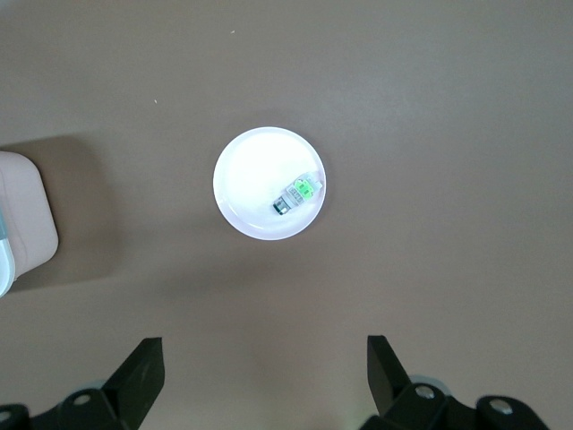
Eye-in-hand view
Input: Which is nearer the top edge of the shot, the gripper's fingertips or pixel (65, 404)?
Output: the gripper's fingertips
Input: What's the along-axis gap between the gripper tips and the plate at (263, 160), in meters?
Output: 0.424 metres
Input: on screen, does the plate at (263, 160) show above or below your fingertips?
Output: above
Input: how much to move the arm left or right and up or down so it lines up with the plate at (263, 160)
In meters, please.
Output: 0.026 metres left, then 0.103 metres up
